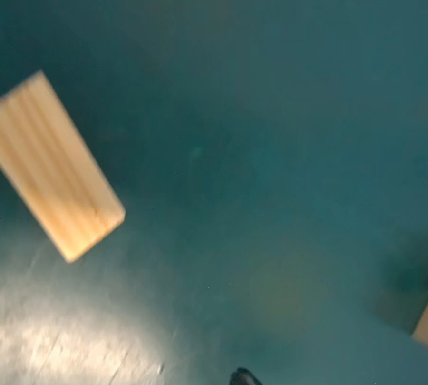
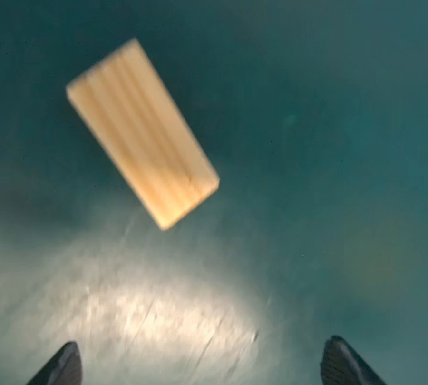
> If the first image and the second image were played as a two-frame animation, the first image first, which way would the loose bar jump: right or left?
right
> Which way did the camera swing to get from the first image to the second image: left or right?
left
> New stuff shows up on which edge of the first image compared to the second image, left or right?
right
